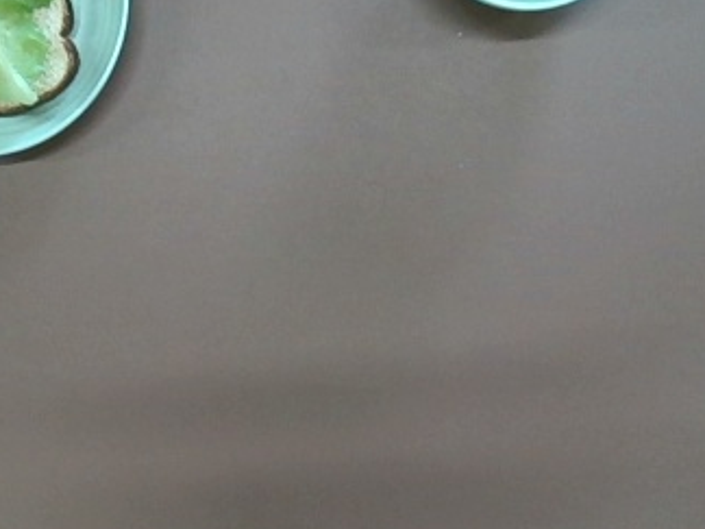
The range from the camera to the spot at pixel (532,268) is 21.9 inches.
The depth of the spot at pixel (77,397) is 22.1 inches.
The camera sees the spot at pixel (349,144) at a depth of 21.7 inches.
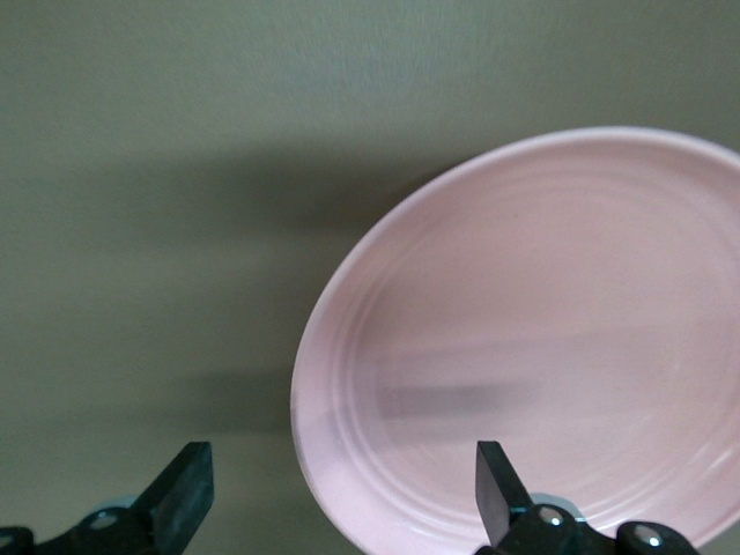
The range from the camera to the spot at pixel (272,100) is 5.7 inches.
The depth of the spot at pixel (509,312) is 6.8 inches.
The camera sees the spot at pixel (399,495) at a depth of 7.7 inches.
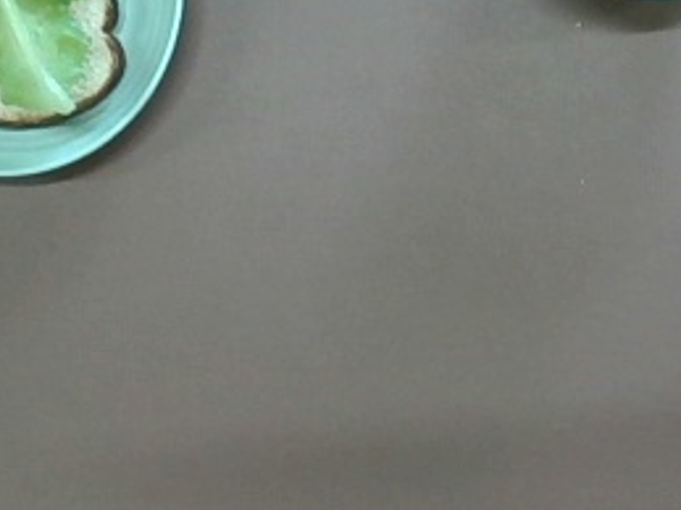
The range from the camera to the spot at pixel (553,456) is 21.8 inches.
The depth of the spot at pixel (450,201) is 21.9 inches.
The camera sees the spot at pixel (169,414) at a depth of 22.7 inches.
